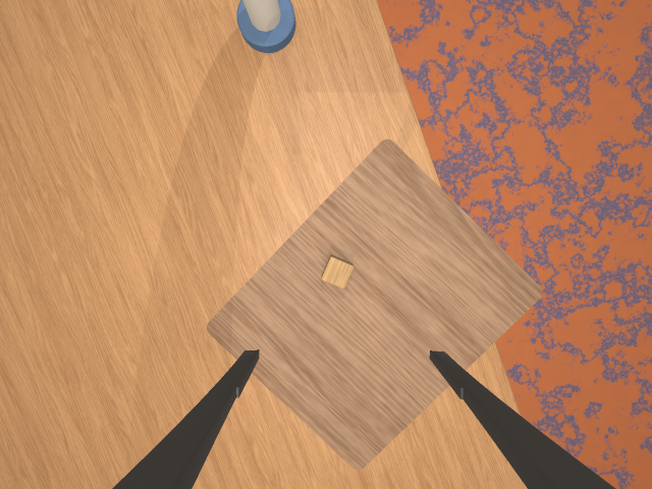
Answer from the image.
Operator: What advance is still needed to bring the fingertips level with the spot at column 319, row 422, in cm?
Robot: about 34 centimeters
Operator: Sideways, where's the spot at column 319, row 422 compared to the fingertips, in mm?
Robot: left 23 millimeters
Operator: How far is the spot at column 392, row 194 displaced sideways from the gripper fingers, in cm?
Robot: right 10 centimeters
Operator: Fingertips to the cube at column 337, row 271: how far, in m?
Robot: about 0.30 meters
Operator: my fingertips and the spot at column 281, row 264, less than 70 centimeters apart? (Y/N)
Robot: Y
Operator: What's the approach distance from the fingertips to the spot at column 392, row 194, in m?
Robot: about 0.33 meters
